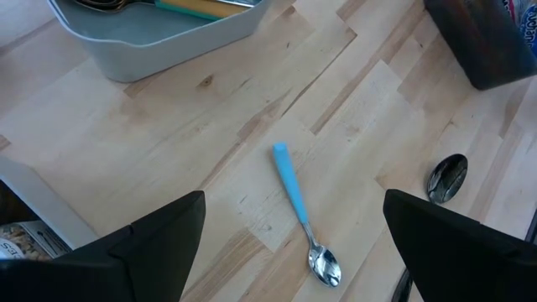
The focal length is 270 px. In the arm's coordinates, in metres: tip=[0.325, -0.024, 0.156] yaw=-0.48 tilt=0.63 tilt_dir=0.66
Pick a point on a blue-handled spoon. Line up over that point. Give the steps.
Blue-handled spoon: at (295, 201)
Going straight down, the gripper lands at: (231, 207)
Error right in the picture ~ 0.067 m
Error up in the picture ~ 0.006 m
Picture right, in the arm's axes = (cos(yaw), sin(yaw)) = (cos(-0.48), sin(-0.48)) = (0.887, -0.462)
Picture up, in the arm's axes = (-sin(yaw), cos(yaw)) = (0.462, 0.887)
Move = error right * picture right + error up * picture up = 0.067 * (0.887, -0.462) + 0.006 * (0.462, 0.887) = (0.062, -0.026) m
Goal = tip + move = (0.325, -0.024) + (0.062, -0.026) = (0.387, -0.050) m
Length of the move = sqrt(0.062**2 + (-0.026)**2) = 0.067 m
Lined up before the move (within 0.02 m)? 0.067 >= 0.02, so no
